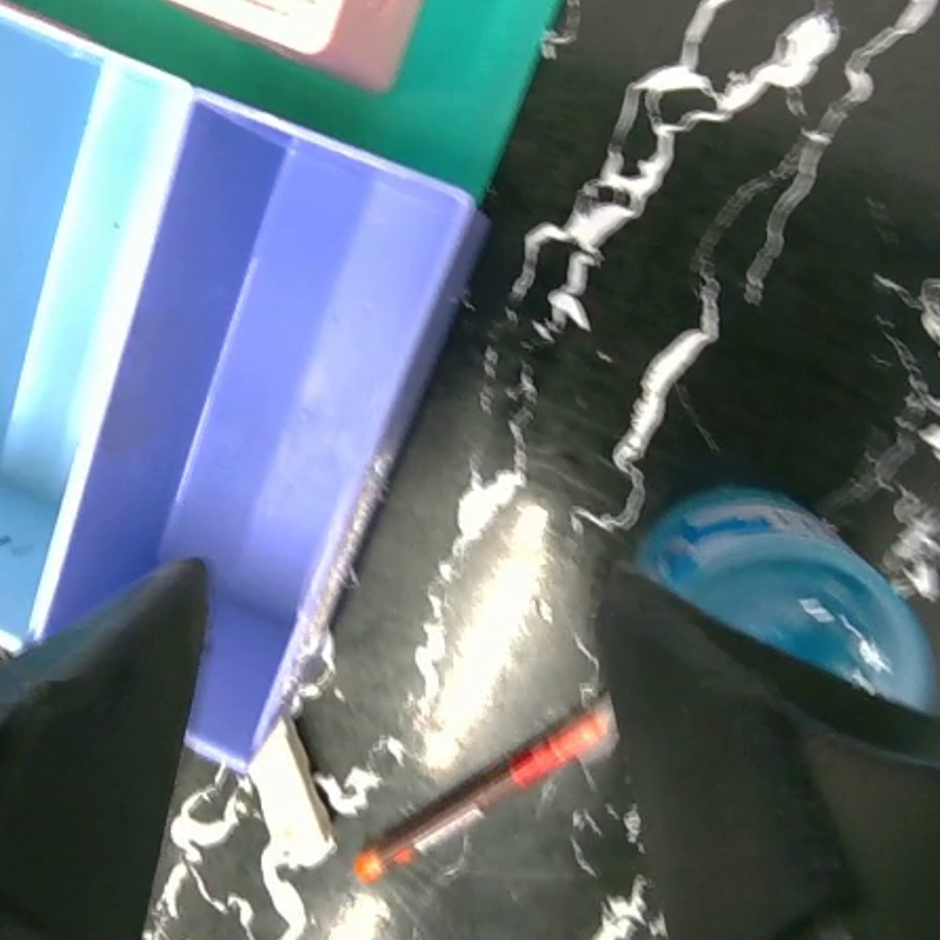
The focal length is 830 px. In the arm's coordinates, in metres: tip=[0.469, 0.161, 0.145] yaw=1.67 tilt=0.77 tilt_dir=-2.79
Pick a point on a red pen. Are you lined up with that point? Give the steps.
Red pen: at (586, 736)
Going straight down, the gripper lands at: (494, 477)
Offset right in the picture ≈ 0.032 m
Offset up in the picture ≈ -0.089 m
Picture right, in the arm's axes = (cos(yaw), sin(yaw)) = (cos(1.67), sin(1.67)) = (-0.099, 0.995)
Picture up, in the arm's axes = (-sin(yaw), cos(yaw)) = (-0.995, -0.099)
Move = offset right * picture right + offset up * picture up = 0.032 * (-0.099, 0.995) + (-0.089) * (-0.995, -0.099) = (0.085, 0.041) m
Goal = tip + move = (0.469, 0.161) + (0.085, 0.041) = (0.554, 0.202) m
Distance to move = sqrt(0.085^2 + 0.041^2) = 0.094 m
Lined up (within 0.02 m)? 0.094 >= 0.02, so no
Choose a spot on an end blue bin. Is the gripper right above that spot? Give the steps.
End blue bin: at (165, 321)
Going straight down, the gripper lands at: (494, 477)
Offset right in the picture ≈ -0.087 m
Offset up in the picture ≈ 0.051 m
Picture right, in the arm's axes = (cos(yaw), sin(yaw)) = (cos(1.67), sin(1.67)) = (-0.099, 0.995)
Picture up, in the arm's axes = (-sin(yaw), cos(yaw)) = (-0.995, -0.099)
Move = offset right * picture right + offset up * picture up = -0.087 * (-0.099, 0.995) + 0.051 * (-0.995, -0.099) = (-0.042, -0.092) m
Goal = tip + move = (0.469, 0.161) + (-0.042, -0.092) = (0.427, 0.069) m
Distance to move = sqrt((-0.042)^2 + (-0.092)^2) = 0.101 m
Lined up (within 0.02 m)? 0.101 >= 0.02, so no
